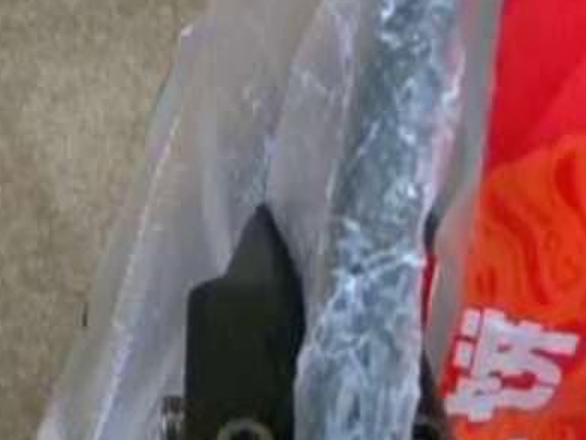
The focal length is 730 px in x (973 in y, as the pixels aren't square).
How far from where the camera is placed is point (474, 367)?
120 mm

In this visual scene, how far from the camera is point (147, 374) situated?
0.150m

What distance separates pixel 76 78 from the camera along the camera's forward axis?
498 mm

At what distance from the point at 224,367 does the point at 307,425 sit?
2.2cm

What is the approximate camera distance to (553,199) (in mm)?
106

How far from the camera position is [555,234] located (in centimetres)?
10.8

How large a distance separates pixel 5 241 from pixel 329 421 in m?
0.379

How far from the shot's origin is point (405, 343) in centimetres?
9.7

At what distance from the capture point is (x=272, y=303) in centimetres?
11.6

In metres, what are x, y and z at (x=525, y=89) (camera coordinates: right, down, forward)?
(0.031, -0.013, 0.102)

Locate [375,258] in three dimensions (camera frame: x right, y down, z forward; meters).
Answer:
(0.010, 0.004, 0.097)

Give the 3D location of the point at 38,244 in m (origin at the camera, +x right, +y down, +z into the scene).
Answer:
(-0.158, 0.011, 0.436)

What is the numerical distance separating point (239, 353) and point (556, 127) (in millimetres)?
52

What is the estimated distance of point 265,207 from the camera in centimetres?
13.4

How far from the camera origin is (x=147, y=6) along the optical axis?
0.552 metres

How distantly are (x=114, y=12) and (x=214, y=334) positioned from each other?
0.454 m
